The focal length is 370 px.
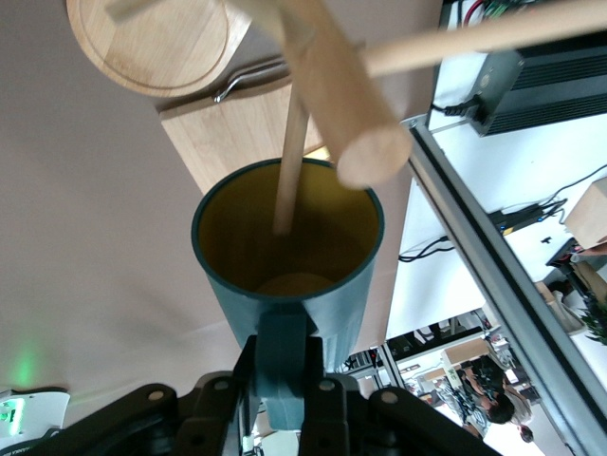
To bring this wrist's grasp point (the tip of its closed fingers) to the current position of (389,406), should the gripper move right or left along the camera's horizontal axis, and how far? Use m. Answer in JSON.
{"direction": "right", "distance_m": 0.034}

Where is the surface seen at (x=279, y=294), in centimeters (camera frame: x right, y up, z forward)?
(-1.6, -3.6, 21.6)

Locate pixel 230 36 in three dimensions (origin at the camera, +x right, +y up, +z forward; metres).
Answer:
(-0.071, 0.184, 0.345)

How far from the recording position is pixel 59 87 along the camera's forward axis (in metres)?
0.346

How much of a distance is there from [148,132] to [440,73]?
14.50 inches

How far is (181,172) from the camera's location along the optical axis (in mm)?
476

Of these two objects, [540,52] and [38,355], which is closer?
[540,52]

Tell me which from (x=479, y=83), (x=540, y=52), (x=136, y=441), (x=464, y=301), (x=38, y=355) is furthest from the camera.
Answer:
(x=464, y=301)

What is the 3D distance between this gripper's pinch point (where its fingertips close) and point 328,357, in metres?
0.024

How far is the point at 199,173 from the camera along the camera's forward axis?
1.524ft

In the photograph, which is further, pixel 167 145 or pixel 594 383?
pixel 167 145

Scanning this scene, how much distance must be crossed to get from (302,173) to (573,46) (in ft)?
1.488

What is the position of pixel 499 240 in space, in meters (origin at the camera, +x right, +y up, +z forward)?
(0.218, -0.010, 0.413)

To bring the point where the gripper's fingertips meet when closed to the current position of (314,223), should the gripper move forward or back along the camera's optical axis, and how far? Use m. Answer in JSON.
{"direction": "forward", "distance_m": 0.036}

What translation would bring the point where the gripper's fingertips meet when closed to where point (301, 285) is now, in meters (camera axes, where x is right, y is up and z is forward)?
(0.007, 0.031, 0.055)

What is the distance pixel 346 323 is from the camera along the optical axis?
16.3 centimetres

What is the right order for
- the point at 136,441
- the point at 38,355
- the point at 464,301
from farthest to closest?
1. the point at 464,301
2. the point at 38,355
3. the point at 136,441

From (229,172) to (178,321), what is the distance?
48.8 cm

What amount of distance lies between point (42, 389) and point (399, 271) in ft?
3.156

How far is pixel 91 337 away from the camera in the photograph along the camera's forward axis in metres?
0.770

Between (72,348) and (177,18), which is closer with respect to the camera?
(177,18)

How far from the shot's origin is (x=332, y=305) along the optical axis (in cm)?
14.6

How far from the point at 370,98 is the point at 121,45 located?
31.1cm

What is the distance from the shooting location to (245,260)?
0.662ft

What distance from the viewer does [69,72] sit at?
338mm

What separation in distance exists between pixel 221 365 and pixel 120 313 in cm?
52.8

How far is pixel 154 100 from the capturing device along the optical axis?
0.384 metres
